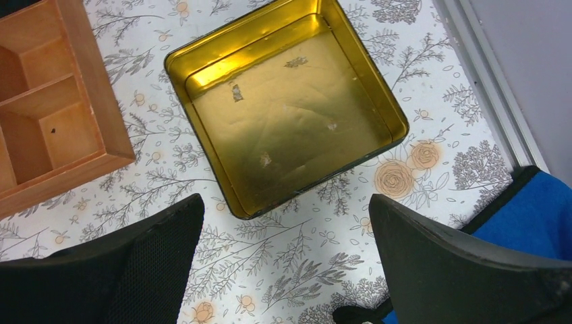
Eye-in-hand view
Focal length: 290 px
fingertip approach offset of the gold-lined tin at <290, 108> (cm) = 15.9
